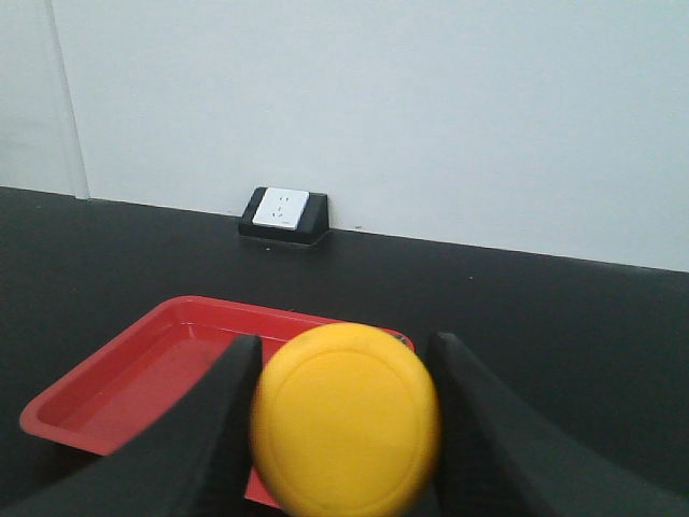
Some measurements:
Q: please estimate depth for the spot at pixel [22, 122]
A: 118.1 centimetres.
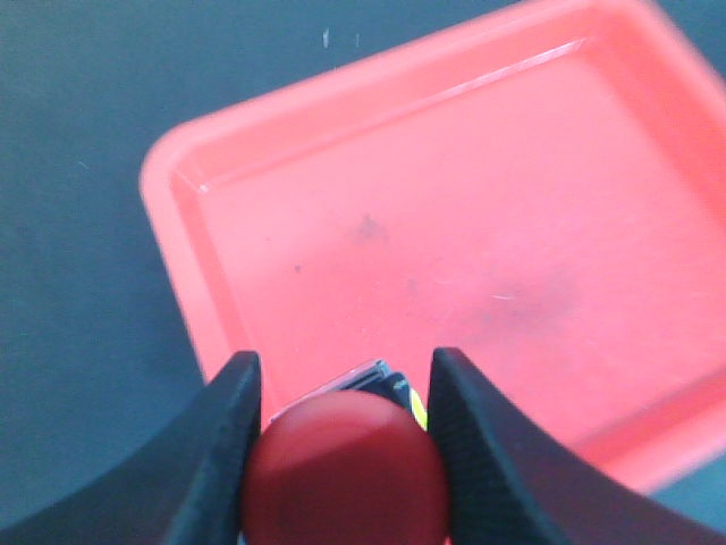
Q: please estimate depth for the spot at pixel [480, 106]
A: 36.4 centimetres.
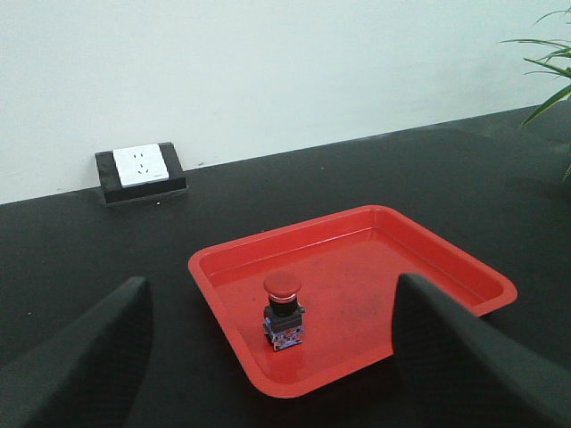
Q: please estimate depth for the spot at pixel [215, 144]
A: 94.3 centimetres.
